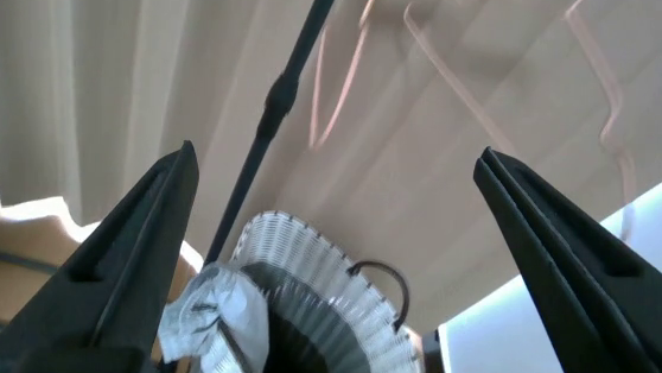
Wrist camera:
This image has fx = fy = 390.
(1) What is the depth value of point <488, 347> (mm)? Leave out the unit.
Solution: 1091
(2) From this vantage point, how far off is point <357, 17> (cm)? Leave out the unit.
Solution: 59.1
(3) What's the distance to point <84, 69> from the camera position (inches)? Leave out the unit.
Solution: 27.3
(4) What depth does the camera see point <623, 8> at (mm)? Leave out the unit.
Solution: 575
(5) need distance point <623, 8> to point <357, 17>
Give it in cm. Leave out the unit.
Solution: 38.6
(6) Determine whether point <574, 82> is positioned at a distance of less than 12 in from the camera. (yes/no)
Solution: no
